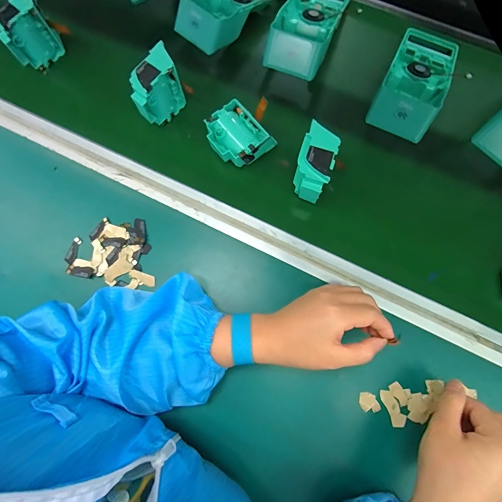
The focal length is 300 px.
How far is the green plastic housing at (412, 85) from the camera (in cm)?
42.0
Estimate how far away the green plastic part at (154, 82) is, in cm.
41.3
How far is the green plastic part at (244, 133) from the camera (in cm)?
41.6
